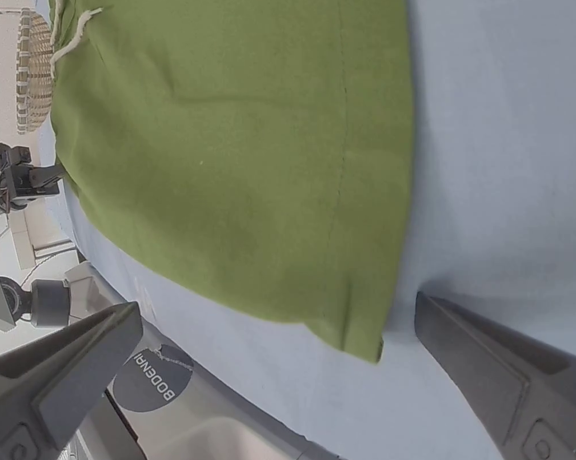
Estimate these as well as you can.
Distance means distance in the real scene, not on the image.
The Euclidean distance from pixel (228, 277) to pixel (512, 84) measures 12 cm.
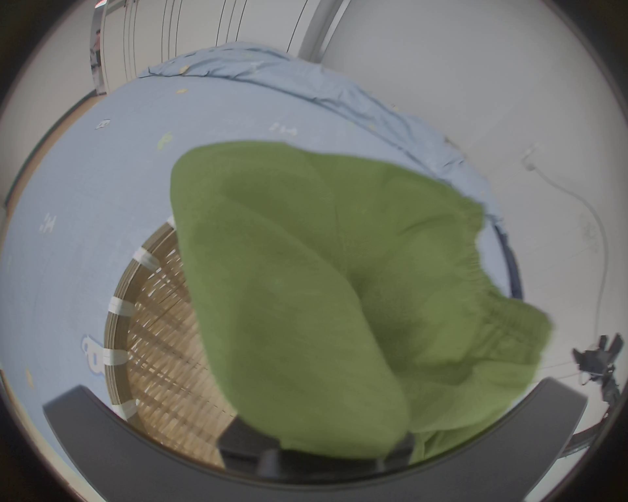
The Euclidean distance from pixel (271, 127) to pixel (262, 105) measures 10 cm.
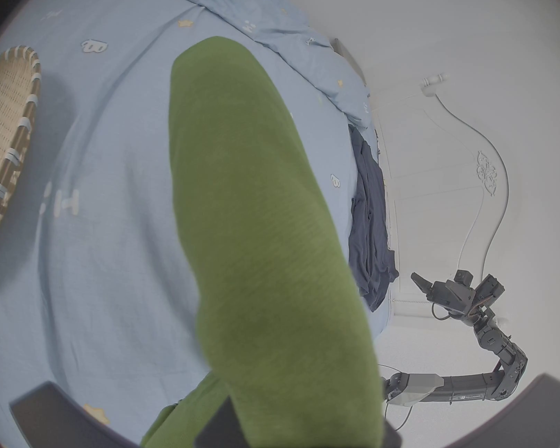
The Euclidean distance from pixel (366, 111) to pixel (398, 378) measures 103 cm.
